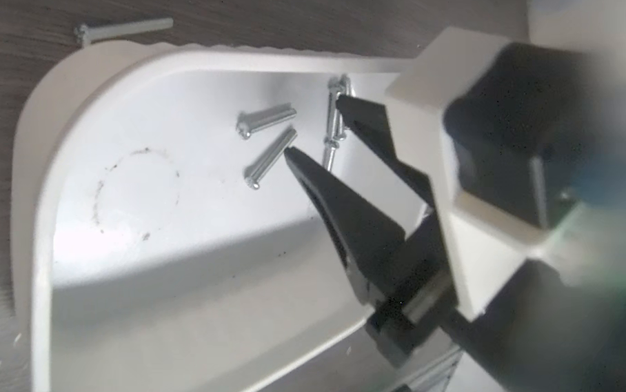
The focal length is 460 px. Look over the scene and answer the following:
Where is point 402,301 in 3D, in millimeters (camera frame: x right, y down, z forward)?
(31, 36, 185)

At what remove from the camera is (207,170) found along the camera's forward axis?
24.1cm

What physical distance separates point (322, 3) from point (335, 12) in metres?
0.013

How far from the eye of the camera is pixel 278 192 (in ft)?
0.968

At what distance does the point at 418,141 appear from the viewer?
13.1cm

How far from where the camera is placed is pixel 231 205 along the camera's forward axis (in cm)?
26.6

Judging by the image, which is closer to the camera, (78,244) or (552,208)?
(552,208)

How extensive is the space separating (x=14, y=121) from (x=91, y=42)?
41mm

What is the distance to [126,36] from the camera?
6.93 inches

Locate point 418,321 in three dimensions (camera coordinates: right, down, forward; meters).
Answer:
(0.036, 0.042, 0.183)

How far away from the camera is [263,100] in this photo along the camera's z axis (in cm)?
25.3

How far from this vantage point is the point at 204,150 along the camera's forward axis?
0.234m

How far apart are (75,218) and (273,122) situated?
0.394 ft

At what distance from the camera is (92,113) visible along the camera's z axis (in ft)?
0.366

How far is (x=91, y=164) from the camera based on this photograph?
7.30 inches

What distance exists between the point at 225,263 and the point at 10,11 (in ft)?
0.593

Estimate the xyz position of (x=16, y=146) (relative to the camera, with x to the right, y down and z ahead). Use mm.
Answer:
(-109, -17, 151)

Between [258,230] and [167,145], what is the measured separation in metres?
0.098

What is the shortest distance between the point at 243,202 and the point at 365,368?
13.11 inches
